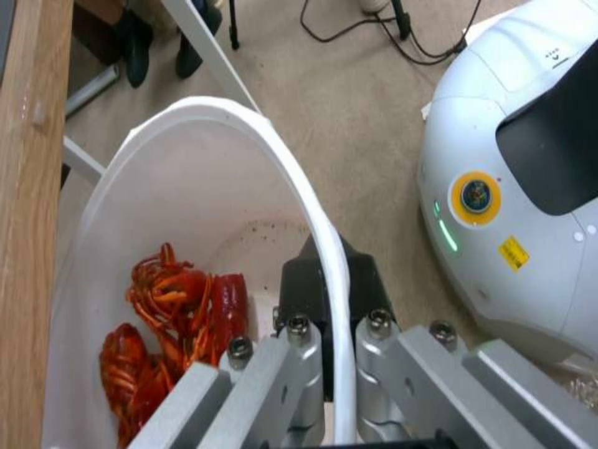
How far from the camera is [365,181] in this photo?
0.96 m

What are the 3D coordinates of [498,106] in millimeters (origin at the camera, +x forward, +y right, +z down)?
(615, 409, -181)

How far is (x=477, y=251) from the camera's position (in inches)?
22.70

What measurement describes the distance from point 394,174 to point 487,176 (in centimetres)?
35.8

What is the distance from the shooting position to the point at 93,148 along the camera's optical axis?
1.47 meters

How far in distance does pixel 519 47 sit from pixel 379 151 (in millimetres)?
412

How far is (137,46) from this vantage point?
59.21 inches

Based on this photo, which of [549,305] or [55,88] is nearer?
[55,88]

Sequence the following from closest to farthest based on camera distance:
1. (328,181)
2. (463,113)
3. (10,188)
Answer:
(10,188)
(463,113)
(328,181)

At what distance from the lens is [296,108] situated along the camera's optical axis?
44.69 inches

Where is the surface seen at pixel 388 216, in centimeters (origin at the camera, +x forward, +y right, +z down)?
(90.1, 26.5, -1.8)

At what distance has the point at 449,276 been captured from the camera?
0.71 m

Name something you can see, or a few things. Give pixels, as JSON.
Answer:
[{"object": "container wall", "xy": [187, 180]}, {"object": "shrimp", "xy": [169, 318]}]

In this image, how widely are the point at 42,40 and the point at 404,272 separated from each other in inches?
32.32

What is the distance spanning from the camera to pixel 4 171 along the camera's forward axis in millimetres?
148

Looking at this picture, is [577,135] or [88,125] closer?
[577,135]

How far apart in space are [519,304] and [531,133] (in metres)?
0.25

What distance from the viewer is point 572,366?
0.58 metres
